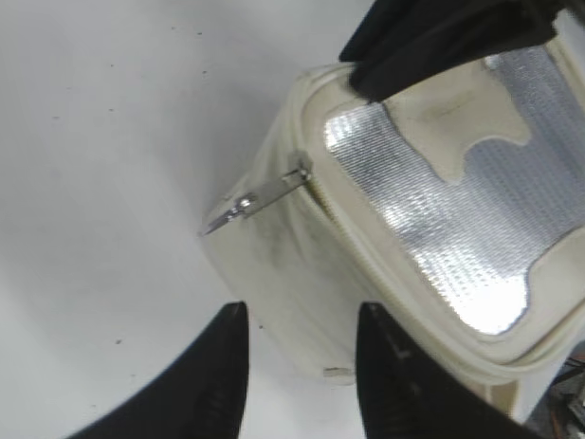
[INFO] range delta pixel [457, 185] minus pixel [436, 320] (millimeters): 28
[INFO] lens-to-pixel [418, 394] distance (millimeters): 77
[INFO] 3D distance between pixel [530, 169] and pixel [372, 113] (millimeters): 90
[INFO] pixel [285, 40] observed depth (millimeters): 366
[INFO] pixel [372, 113] observed depth (millimeters): 190
[INFO] pixel [449, 273] range from camera (millimeters): 184
[INFO] measured depth of pixel [530, 169] (millimeters): 224
